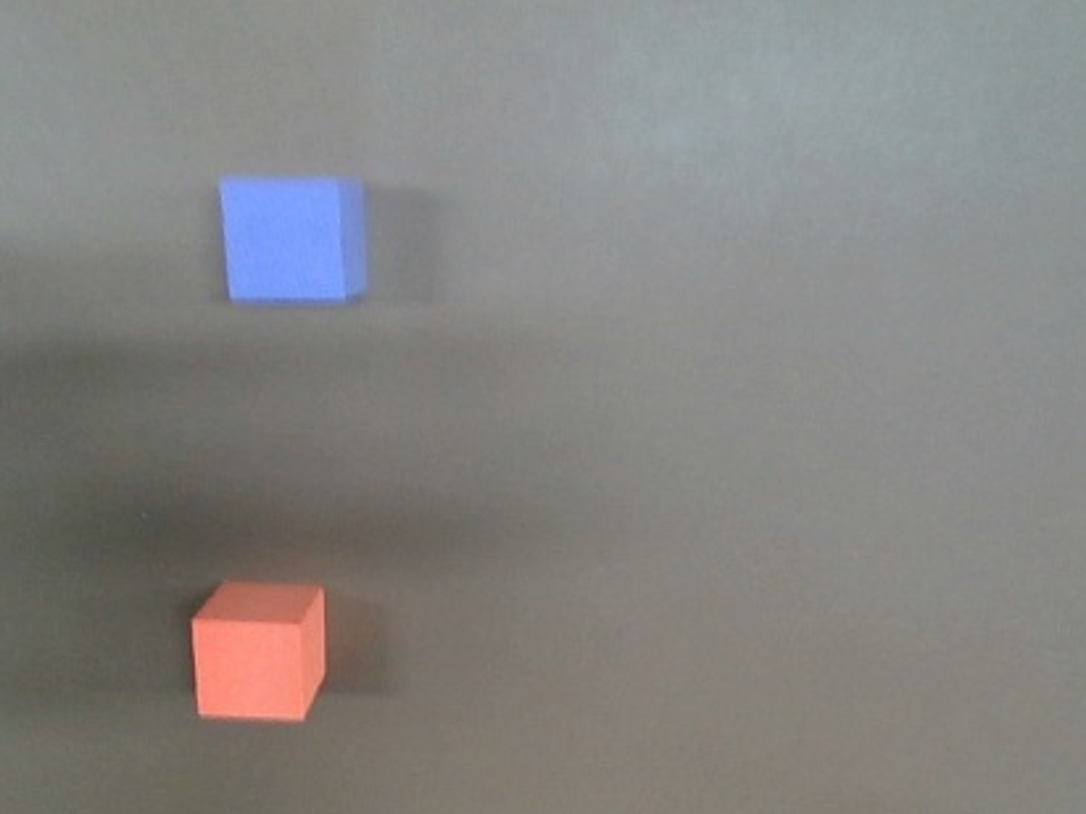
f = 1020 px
Does a rightward nudge carry the orange block seen at (259, 636) toward the centre or away from the centre of the image?
Toward the centre
If this photo were mirrored side-to-side, on which side of centre would the blue block seen at (293, 230) be: right or left?
Right
Which of the blue block seen at (293, 230) or the orange block seen at (259, 636) leaves more empty space between itself and the top of the image?
The orange block
Suppose the photo fades out column by column, beginning on the right. Is the orange block seen at (259, 636) gone before the middle of the picture?
No
